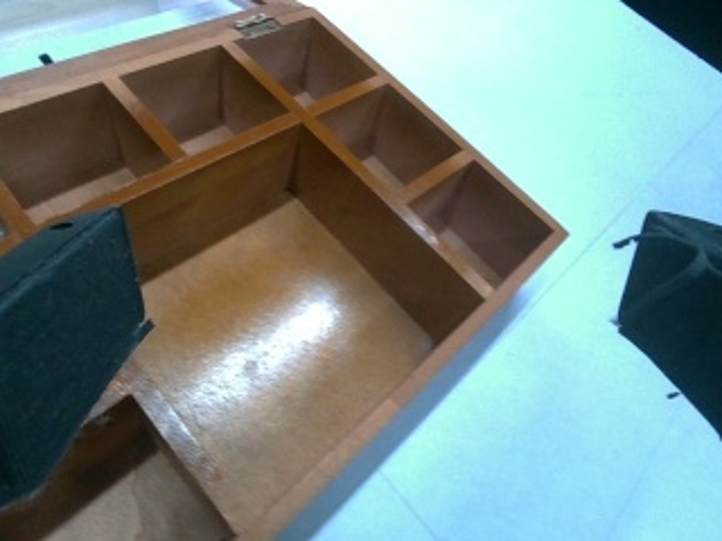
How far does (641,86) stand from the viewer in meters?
0.45

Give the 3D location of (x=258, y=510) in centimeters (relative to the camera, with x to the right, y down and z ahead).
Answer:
(-3.9, 9.1, 18.4)

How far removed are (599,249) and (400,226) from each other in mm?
167

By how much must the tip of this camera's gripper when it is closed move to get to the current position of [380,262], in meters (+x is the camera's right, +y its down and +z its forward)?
(0.008, 0.001, 0.138)

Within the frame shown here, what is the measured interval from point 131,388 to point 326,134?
0.463 feet

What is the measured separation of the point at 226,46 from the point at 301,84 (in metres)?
0.07

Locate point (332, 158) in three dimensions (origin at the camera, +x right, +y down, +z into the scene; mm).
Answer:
(-13, -52, 229)

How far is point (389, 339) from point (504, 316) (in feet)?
0.23

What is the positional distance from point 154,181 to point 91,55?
0.284 feet

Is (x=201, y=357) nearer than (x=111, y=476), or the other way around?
(x=111, y=476)

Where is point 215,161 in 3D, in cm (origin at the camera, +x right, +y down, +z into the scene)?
(-6.1, -4.6, 20.4)

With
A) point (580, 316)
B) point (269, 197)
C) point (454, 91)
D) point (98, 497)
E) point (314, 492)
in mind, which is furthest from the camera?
point (454, 91)

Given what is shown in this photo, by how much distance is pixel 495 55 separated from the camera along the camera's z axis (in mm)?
409

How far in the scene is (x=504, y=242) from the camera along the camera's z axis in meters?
0.27

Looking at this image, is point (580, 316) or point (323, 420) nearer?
point (323, 420)

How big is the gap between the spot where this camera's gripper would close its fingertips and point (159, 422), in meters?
0.09

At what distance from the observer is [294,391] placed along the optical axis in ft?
0.70

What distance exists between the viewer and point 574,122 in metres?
0.39

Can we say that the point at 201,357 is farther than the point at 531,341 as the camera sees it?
No

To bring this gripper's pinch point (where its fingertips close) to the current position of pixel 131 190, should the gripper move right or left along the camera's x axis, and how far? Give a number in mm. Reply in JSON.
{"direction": "left", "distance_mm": 90}

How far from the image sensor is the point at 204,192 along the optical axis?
215mm

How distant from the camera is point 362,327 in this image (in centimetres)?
23.8

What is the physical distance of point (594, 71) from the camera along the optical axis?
44.0cm

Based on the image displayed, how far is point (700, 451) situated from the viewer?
0.847ft

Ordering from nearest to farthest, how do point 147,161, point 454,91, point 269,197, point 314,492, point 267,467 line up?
point 314,492 → point 267,467 → point 147,161 → point 269,197 → point 454,91

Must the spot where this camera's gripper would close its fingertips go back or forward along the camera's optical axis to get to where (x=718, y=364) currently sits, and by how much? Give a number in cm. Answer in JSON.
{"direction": "back", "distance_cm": 3.9}

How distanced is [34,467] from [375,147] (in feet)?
0.85
